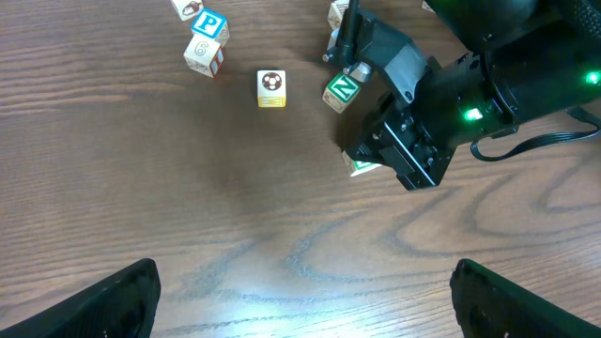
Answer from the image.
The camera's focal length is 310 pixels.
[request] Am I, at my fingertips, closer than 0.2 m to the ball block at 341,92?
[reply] No
